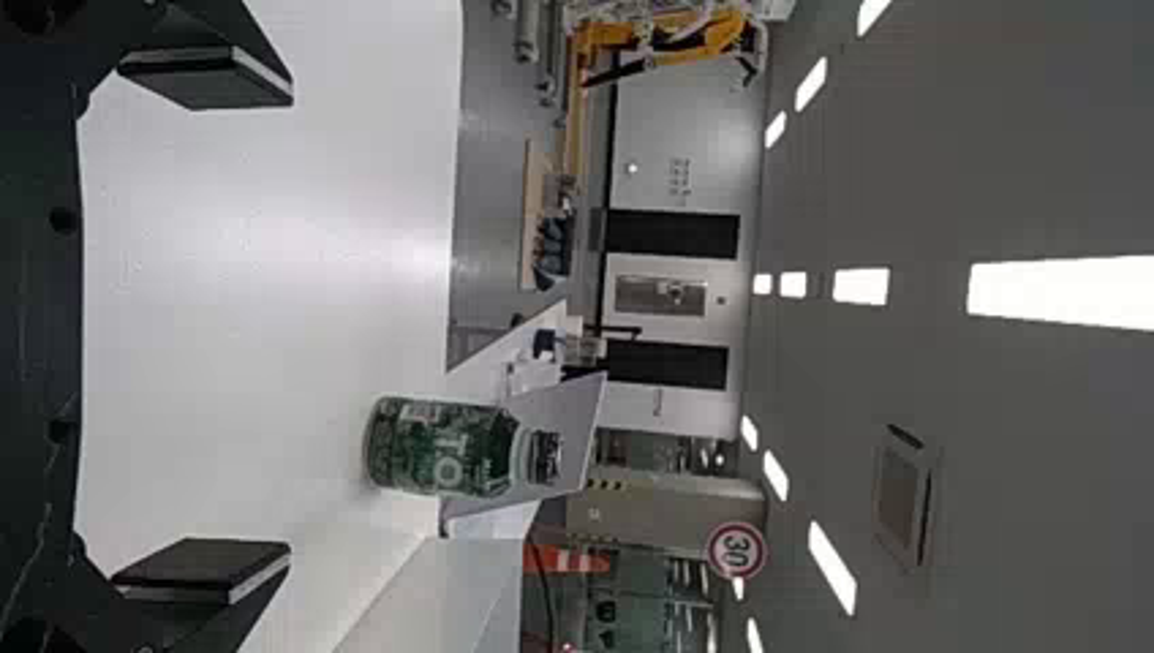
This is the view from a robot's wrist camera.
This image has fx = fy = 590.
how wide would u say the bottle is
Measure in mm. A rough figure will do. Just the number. 59
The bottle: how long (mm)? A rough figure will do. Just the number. 129
